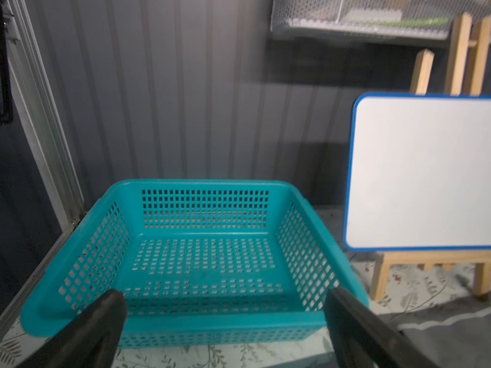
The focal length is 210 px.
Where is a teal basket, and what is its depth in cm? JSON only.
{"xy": [221, 256], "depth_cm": 39.1}
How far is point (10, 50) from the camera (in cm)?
34.8
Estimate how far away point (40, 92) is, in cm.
39.6
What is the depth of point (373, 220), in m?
0.298
